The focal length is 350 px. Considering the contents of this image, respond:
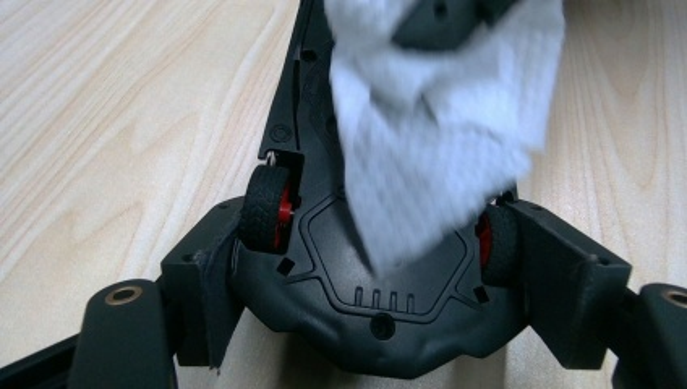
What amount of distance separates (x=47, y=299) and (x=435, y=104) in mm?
125

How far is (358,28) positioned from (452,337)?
2.66 inches

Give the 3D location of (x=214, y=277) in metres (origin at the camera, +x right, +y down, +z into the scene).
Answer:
(-0.025, 0.016, 0.068)

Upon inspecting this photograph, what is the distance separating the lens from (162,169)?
0.421 ft

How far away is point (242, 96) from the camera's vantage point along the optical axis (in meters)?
0.145

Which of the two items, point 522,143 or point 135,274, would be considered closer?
point 522,143

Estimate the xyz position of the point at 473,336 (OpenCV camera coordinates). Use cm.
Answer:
(2.6, 2.8, 7.0)

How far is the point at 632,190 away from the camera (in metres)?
0.121

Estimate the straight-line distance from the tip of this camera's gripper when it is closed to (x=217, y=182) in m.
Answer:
0.057

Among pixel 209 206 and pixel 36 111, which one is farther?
pixel 36 111

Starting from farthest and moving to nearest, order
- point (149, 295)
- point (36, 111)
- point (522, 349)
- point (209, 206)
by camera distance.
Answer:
1. point (36, 111)
2. point (209, 206)
3. point (522, 349)
4. point (149, 295)

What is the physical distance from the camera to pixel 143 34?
164mm

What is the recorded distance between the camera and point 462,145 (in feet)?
0.235

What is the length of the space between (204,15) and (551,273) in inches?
7.11

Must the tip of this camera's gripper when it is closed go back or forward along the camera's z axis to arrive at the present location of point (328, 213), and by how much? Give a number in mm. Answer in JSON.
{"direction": "back", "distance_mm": 34}

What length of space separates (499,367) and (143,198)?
12.5 cm

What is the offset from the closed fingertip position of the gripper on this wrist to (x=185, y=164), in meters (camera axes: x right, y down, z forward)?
(-0.068, -0.019, 0.016)

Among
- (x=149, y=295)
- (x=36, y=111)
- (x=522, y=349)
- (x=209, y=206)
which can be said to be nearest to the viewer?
(x=149, y=295)

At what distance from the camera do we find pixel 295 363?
0.097m

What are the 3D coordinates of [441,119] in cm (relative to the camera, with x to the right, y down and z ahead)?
(2.0, -1.5, 7.1)

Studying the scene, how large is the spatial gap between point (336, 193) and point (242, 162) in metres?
0.061

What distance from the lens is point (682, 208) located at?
0.387 ft

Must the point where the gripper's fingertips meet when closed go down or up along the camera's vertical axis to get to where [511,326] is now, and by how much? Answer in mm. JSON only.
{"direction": "down", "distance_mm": 20}

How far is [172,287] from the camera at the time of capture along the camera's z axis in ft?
0.209

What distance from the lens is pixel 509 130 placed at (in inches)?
2.80

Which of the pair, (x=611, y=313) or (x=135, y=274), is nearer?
(x=611, y=313)

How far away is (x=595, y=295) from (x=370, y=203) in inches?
1.70
